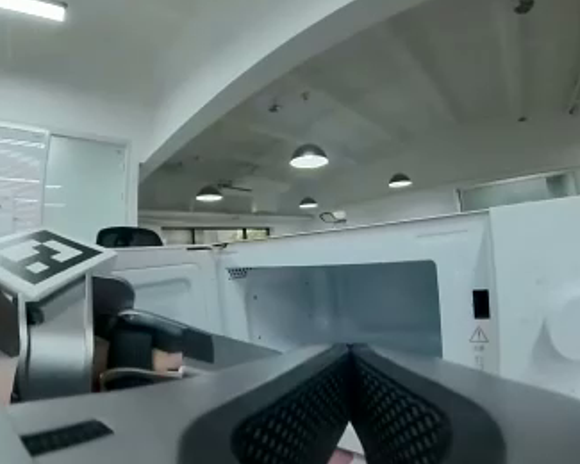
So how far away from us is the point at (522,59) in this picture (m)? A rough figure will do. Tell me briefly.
2.1 metres from the camera.
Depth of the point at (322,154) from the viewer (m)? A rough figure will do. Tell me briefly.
3.4 metres.
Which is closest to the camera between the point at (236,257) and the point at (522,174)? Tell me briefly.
Closer: the point at (236,257)
